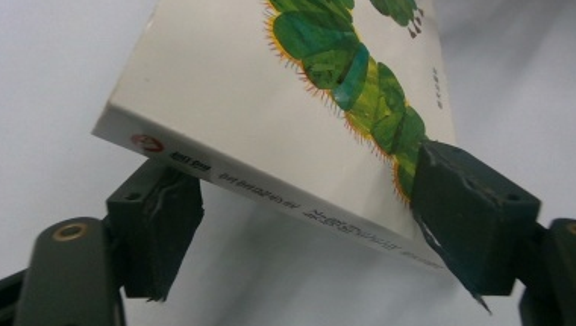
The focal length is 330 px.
Depth estimate for point x=249, y=300, please.
A: 5.9 cm
B: 12.2 cm
-> B: 12.2 cm
Point x=217, y=264 — depth?
A: 12.7 cm
B: 46.1 cm
C: 30.0 cm
D: 19.5 cm
-> A: 12.7 cm
What's the range from the camera to point x=502, y=203?
A: 3.1 cm
B: 6.8 cm
C: 14.6 cm
-> B: 6.8 cm
So which is further, point x=547, y=296 or point x=425, y=21?
A: point x=547, y=296
B: point x=425, y=21
-> B: point x=425, y=21
what depth is point x=9, y=134 at
A: 31.8 cm
B: 14.6 cm
C: 21.6 cm
D: 46.9 cm
-> B: 14.6 cm
Range to point x=555, y=231?
A: 6.4 cm
B: 3.1 cm
C: 13.2 cm
-> A: 6.4 cm
